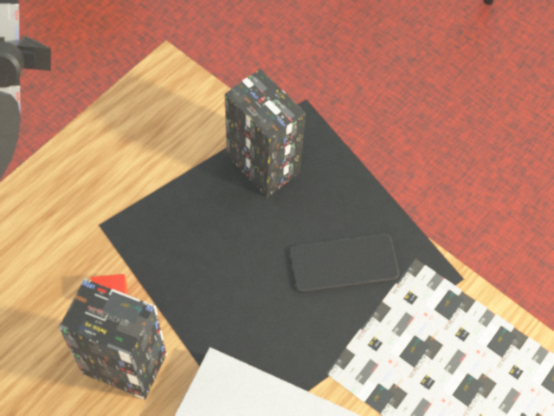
**Question:** Can you tell how far the surface at (216, 365) is from the camera, in feet?
**Answer:** 3.9 ft

**Question:** Is the box at (264, 132) less than 9 ft away from where the picture was taken? True or false?
**Answer:** True

**Question:** How much farther from the viewer is the surface at (537, 307) than the surface at (260, 413), in feet?
**Answer:** 3.5 ft

**Question:** The surface at (450, 165) or the surface at (396, 354), farther from camera?
**Answer:** The surface at (450, 165)

**Question:** I need to know: is the surface at (273, 342) over 2.6 ft from the camera? True or false?
**Answer:** True

**Question:** How far does the camera sit from the surface at (112, 367), in feet?
**Answer:** 3.7 ft

**Question:** The surface at (273, 342) and the box at (264, 132): distance, in feet?
**Answer:** 0.9 ft

